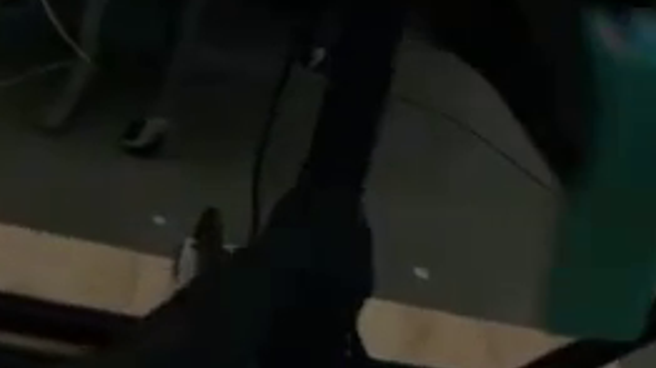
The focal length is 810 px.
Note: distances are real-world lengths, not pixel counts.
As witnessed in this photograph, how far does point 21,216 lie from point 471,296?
129.4 centimetres

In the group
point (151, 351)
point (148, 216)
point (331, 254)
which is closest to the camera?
point (151, 351)

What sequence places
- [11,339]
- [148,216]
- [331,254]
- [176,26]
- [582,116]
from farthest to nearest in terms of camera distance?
[176,26] > [148,216] > [11,339] > [582,116] > [331,254]

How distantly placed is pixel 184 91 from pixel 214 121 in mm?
153

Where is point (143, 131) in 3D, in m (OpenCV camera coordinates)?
(-0.588, -0.178, 2.738)

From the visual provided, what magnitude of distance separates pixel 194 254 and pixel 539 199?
2697 mm

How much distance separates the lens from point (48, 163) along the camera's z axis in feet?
8.228

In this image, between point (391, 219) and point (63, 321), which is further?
point (391, 219)

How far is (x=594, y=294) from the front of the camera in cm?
15.9

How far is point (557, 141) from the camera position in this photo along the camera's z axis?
0.138 metres

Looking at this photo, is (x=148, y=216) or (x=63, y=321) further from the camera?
(x=148, y=216)

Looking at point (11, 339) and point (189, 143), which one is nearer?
point (11, 339)

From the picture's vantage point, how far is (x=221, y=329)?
0.070m

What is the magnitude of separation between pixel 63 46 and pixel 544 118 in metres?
3.303

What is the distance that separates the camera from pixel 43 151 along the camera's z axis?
2568 millimetres

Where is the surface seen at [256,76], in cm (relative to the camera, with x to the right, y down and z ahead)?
(-29.4, -46.1, 348.8)

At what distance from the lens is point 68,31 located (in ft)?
9.821

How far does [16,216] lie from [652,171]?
228.0 centimetres

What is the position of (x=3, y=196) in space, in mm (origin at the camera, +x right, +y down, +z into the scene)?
(-857, 25, 2316)

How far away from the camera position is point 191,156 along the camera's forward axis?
277.4 cm

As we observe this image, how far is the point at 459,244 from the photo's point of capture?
2.779 meters

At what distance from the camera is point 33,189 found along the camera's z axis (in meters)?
2.389

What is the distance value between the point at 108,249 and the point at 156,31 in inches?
98.35
